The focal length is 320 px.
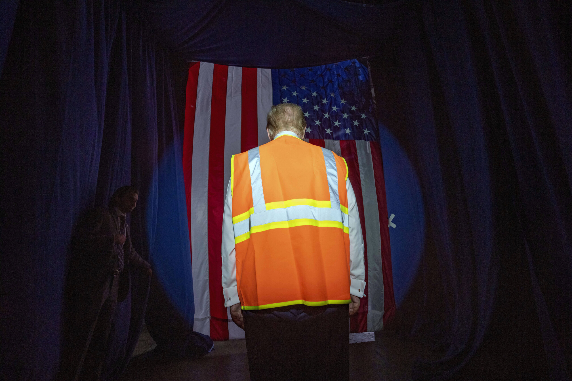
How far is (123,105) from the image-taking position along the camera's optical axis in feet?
6.95

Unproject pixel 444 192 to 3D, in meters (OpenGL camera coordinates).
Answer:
(1.14, -0.01, -2.29)

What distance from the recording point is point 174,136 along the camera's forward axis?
9.55 ft

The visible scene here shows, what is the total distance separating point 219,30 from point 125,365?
2.57 m

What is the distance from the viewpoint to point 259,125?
3340 mm

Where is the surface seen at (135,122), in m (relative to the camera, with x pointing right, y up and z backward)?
(-1.15, 0.52, -2.43)

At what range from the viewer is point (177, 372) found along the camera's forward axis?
7.48 ft

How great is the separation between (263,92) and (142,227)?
1857 mm

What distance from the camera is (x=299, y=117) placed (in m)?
1.40

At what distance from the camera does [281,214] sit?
1137 mm

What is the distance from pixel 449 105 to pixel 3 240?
7.77 ft

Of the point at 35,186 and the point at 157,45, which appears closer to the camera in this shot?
the point at 35,186

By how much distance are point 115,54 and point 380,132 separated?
2.45 meters

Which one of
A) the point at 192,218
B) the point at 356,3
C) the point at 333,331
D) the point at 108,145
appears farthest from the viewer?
the point at 192,218

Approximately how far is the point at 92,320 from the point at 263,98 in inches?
99.5

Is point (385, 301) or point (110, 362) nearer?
point (110, 362)

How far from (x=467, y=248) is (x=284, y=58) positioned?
208 cm

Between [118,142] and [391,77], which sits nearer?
[118,142]

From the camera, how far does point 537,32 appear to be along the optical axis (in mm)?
1219

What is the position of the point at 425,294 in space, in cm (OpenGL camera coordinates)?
(128, -95, -293)

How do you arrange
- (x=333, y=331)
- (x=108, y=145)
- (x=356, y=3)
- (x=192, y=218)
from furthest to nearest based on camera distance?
(x=192, y=218) > (x=356, y=3) > (x=108, y=145) > (x=333, y=331)

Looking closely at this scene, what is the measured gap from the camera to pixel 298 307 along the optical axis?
1.09 m

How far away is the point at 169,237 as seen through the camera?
8.84ft
